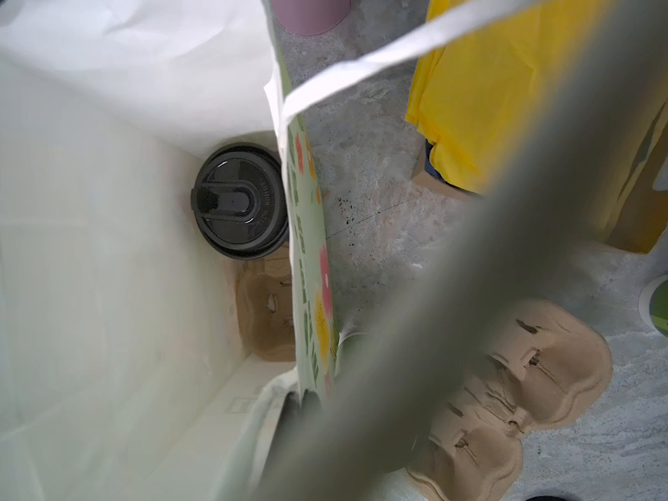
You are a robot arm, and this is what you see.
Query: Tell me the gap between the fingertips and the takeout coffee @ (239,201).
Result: 14.7 centimeters
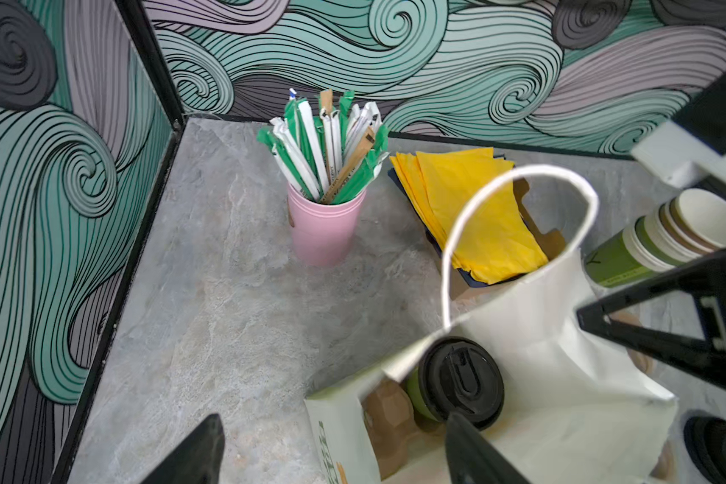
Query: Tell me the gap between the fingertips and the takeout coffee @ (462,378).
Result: 23.6 centimeters
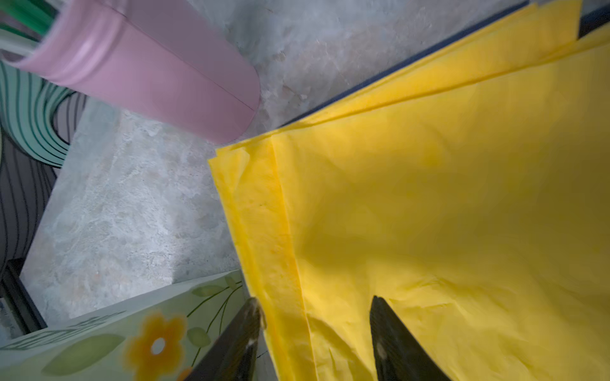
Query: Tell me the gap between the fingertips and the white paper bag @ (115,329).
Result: 12.7 centimeters
